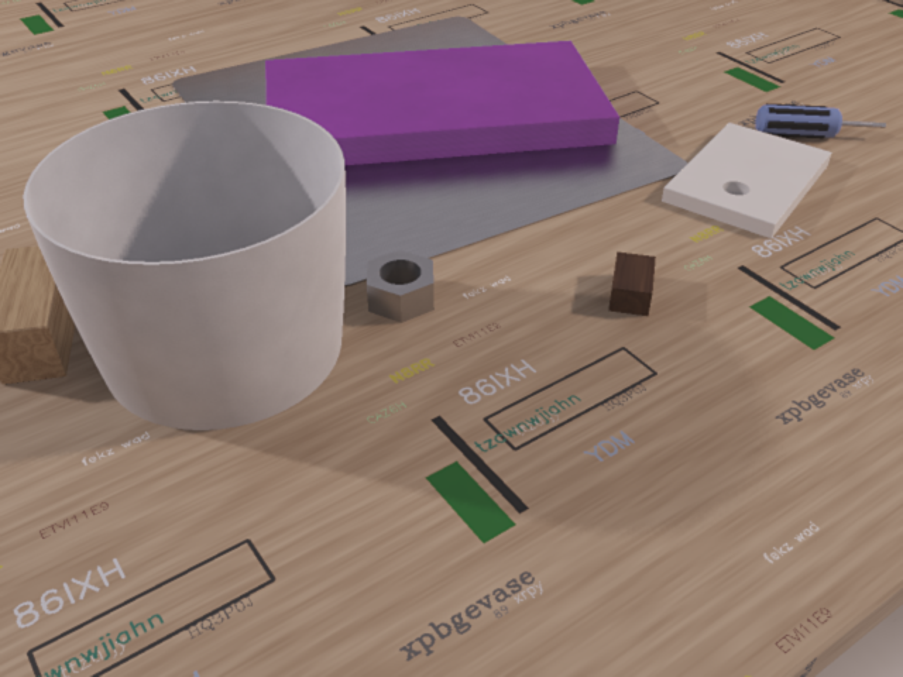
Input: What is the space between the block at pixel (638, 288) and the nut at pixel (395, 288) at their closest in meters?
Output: 0.102
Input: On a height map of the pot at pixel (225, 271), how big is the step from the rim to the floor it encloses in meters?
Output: 0.103
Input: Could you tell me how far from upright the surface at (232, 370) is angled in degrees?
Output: 6
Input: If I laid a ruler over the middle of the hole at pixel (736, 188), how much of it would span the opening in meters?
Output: 0.018
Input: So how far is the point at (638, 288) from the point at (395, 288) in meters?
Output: 0.139
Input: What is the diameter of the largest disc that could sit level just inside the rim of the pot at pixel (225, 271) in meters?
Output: 0.147
